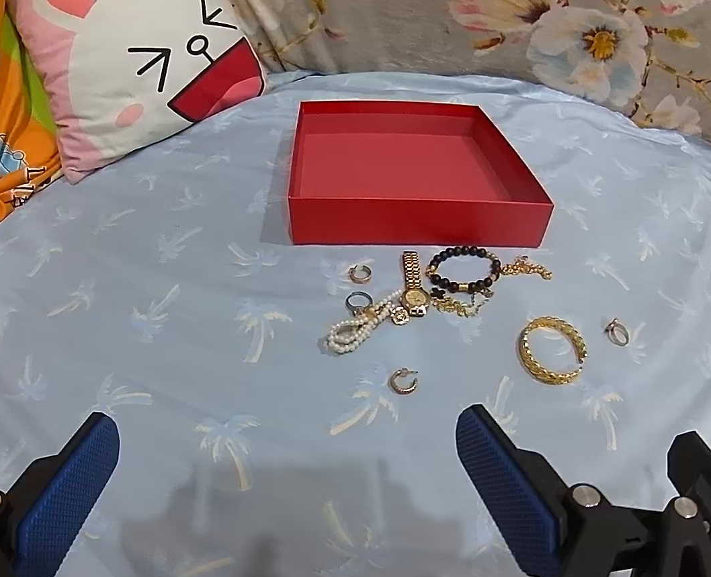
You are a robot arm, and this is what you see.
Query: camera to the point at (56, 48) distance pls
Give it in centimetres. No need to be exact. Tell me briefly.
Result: The depth of the point at (56, 48) is 38 centimetres.
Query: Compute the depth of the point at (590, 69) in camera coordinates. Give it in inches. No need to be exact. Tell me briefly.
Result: From the viewpoint of this photo, the point at (590, 69) is 22 inches away.
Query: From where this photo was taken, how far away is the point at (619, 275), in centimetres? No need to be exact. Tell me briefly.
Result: The distance between the lens and the point at (619, 275) is 36 centimetres.
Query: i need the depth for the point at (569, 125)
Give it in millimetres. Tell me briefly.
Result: The distance from the camera to the point at (569, 125) is 546 millimetres.
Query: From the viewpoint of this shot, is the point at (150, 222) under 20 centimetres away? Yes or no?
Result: no
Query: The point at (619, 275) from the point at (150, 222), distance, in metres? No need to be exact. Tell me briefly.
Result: The distance separating the point at (619, 275) and the point at (150, 222) is roughly 0.49 metres.
